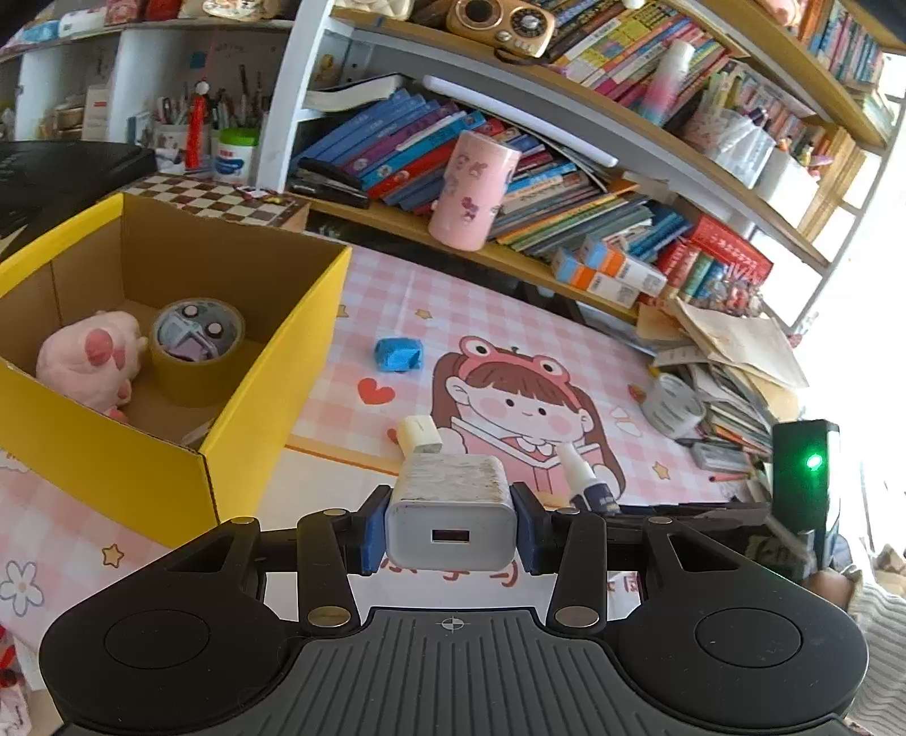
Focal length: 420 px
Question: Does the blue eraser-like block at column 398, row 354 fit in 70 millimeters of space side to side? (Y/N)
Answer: Y

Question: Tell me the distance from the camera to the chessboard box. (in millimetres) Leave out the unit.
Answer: 450

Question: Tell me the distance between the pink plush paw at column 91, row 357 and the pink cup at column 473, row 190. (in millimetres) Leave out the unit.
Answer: 478

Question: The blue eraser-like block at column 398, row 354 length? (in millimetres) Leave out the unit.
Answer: 46

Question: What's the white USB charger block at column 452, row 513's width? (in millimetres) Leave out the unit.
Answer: 37

